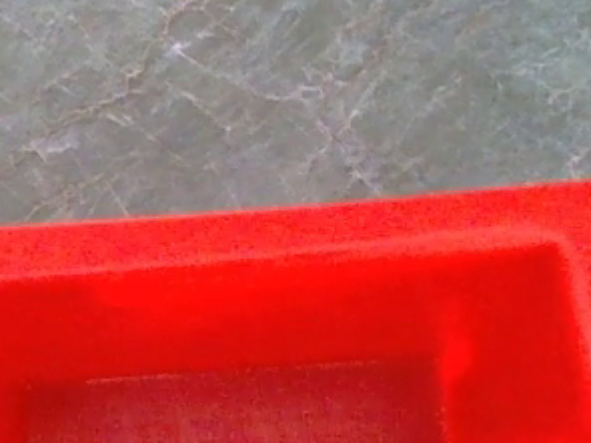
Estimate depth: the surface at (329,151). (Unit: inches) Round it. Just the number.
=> 8
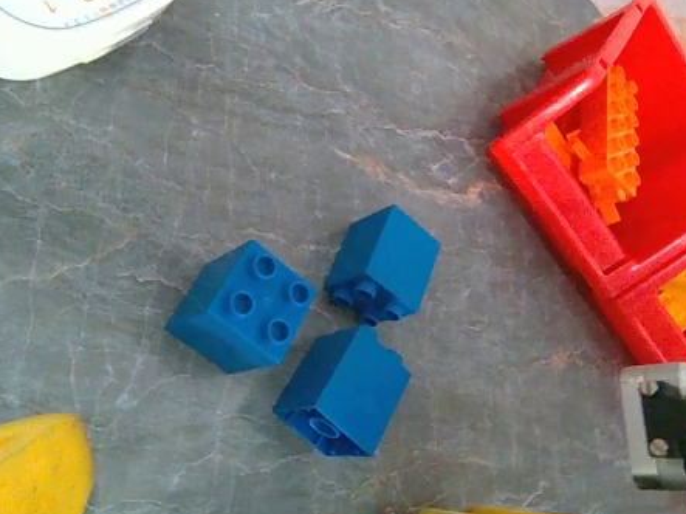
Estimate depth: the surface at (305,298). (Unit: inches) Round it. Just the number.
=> 9
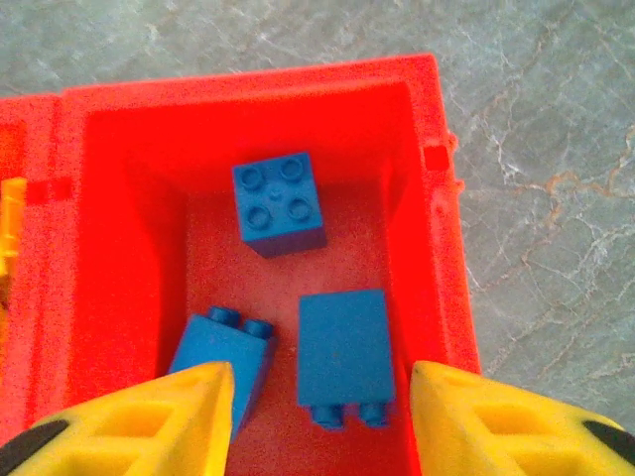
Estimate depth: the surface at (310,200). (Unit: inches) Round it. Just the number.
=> 6
